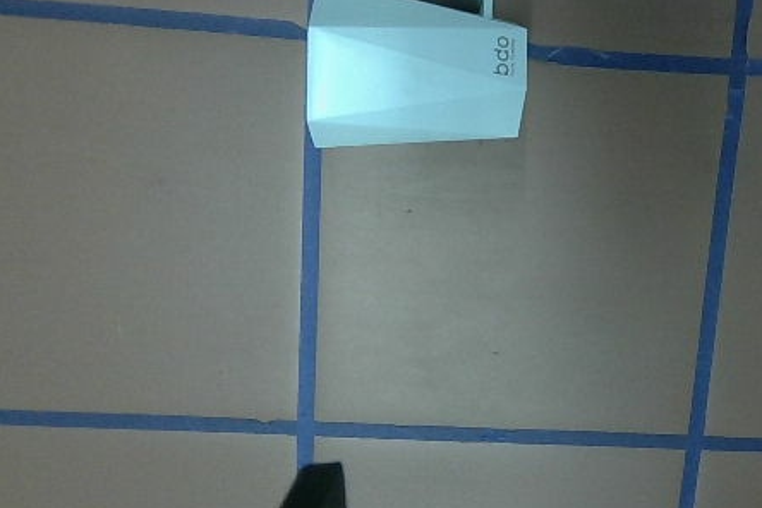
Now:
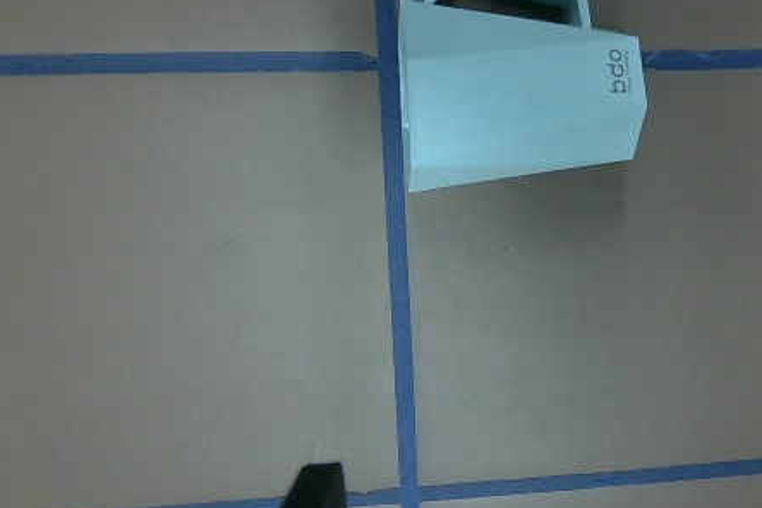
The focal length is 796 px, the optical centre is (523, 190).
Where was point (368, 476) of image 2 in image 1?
[268, 406]
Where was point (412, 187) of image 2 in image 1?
[317, 143]
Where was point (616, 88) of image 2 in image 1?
[500, 70]
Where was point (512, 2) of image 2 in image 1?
out of view
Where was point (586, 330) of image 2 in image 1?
[479, 295]
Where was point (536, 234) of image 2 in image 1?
[439, 202]
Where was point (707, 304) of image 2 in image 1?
[593, 283]
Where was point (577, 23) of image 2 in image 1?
[481, 13]
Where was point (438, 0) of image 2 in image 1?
out of view
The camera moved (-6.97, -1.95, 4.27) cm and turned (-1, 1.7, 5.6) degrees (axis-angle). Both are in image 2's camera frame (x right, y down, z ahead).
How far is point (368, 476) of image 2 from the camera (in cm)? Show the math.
Same point in image 1: (268, 406)
Lens distortion: small
With the camera's turn undone = (268, 406) rotated by (1, -1.7, -5.6) degrees = (265, 418)
Shift in x = 265 - 368 = -103 px
Pixels from centre = 265 - 523 = -258 px
Depth = (focal length × move right - pixels from centre × move ahead) / shift = (796 × (-6.97) - (-258) × 4.27) / (-103) = (-5548.12 - (-1101.66)) / (-103) = -4446.46 / (-103) = 43.2 cm
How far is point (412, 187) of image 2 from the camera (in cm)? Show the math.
Same point in image 1: (317, 143)
Lens distortion: small
With the camera's turn undone = (317, 143) rotated by (1, -1.7, -5.6) degrees = (287, 150)
Shift in x = 287 - 412 = -125 px
Pixels from centre = 287 - 523 = -236 px
Depth = (focal length × move right - pixels from centre × move ahead) / shift = (796 × (-6.97) - (-236) × 4.27) / (-125) = (-5548.12 - (-1007.72)) / (-125) = -4540.4 / (-125) = 36.3 cm
